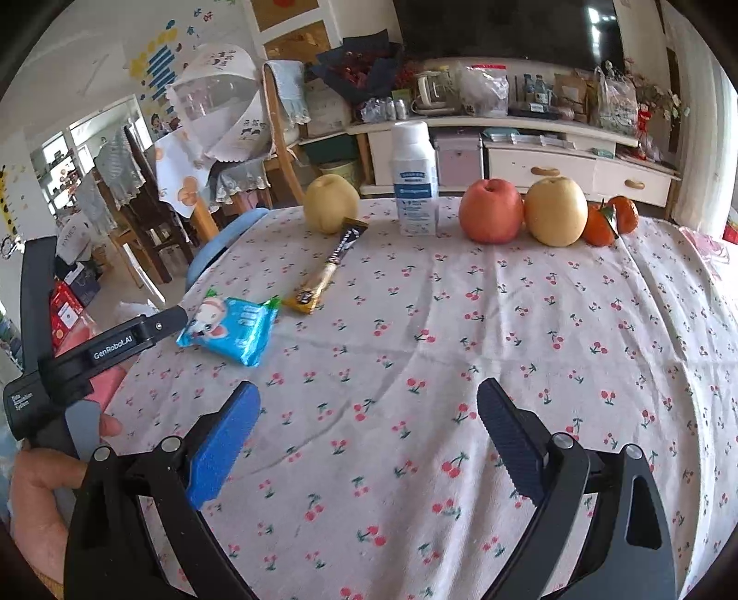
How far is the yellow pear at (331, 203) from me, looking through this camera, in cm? 34.4
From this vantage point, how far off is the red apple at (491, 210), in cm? 26.2
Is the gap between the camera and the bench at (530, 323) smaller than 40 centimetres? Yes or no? yes
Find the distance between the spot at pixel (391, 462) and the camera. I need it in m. 0.159
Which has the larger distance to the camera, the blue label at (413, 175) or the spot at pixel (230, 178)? spot at pixel (230, 178)
